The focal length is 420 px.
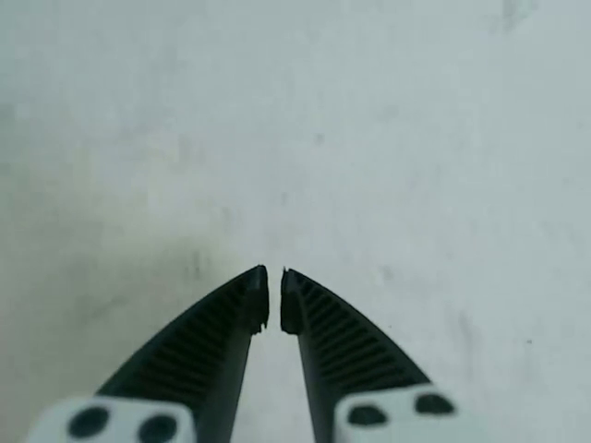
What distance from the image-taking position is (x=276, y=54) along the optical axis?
0.743ft

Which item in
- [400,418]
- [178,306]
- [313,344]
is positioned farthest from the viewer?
[178,306]

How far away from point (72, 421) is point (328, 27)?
22.4cm

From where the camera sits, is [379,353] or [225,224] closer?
[379,353]

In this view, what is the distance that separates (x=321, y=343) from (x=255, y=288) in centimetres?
3.1

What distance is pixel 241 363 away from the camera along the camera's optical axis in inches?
4.29

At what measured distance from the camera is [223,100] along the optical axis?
220 mm

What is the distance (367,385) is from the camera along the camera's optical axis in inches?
3.40

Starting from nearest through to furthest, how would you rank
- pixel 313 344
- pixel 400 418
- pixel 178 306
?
pixel 400 418 < pixel 313 344 < pixel 178 306

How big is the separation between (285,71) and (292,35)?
0.073 ft

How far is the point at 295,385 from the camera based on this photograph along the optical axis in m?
0.198

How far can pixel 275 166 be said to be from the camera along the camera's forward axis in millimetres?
218

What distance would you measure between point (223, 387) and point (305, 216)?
0.428 feet

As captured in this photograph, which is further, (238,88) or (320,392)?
(238,88)

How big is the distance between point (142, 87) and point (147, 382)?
7.01 inches

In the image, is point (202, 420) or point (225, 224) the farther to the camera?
point (225, 224)

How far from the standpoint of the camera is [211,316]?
10.9cm

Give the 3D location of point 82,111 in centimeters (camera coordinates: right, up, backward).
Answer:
(-11.5, 5.7, -21.4)

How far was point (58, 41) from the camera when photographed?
0.731 feet

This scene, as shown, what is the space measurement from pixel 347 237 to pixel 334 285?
26 millimetres

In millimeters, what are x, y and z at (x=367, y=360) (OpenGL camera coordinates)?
(14, -31, -93)

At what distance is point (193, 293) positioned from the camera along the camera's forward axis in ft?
0.647

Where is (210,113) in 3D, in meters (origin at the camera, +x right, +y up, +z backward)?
(-0.050, 0.057, -0.219)
